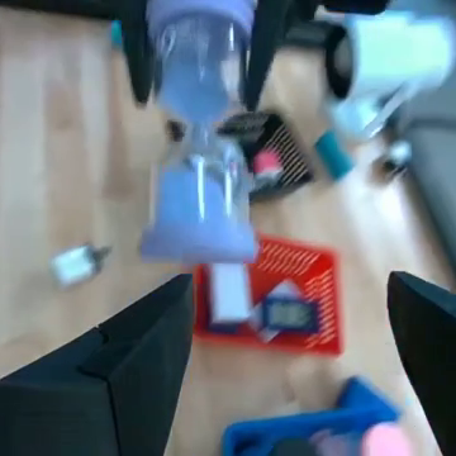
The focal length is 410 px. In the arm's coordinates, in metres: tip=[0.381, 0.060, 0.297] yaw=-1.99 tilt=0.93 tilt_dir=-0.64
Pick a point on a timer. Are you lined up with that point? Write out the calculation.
Timer: at (195, 152)
Spot straight below the gripper: (170, 418)
Gap right in the picture ≈ -0.030 m (measured parallel to the ground, though from here the point appears right of the landing spot)
Gap up in the picture ≈ 0.056 m
Picture right, in the arm's axes = (cos(yaw), sin(yaw)) = (cos(-1.99), sin(-1.99)) = (-0.407, -0.913)
Picture up, in the arm's axes = (-sin(yaw), cos(yaw)) = (0.913, -0.407)
Move = gap right * picture right + gap up * picture up = -0.030 * (-0.407, -0.913) + 0.056 * (0.913, -0.407) = (0.063, 0.005) m
Target = tip + move = (0.381, 0.060) + (0.063, 0.005) = (0.444, 0.065) m
Length of the move = sqrt(0.063^2 + 0.005^2) = 0.063 m
Lined up (within 0.02 m)? 0.063 >= 0.02, so no
